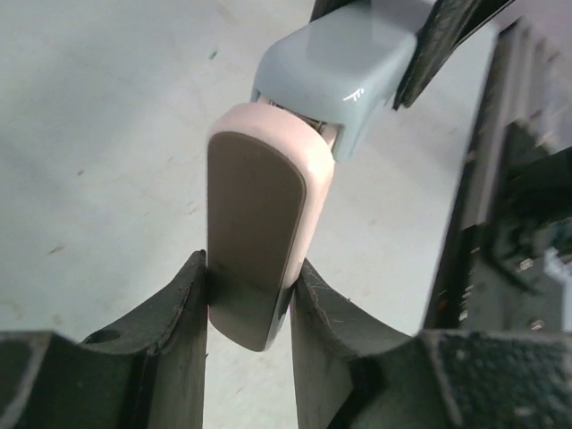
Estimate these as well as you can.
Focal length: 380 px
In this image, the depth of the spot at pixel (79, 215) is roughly 21.0 centimeters.
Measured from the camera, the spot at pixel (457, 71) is 45.6 centimeters away.
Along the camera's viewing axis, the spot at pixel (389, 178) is 34.3 centimeters out.
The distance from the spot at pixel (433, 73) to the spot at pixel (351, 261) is 18.7 centimeters.
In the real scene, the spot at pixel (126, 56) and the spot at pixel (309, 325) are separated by 24.6 centimeters, point to point.
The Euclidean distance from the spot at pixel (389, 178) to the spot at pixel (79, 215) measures 24.9 centimeters.
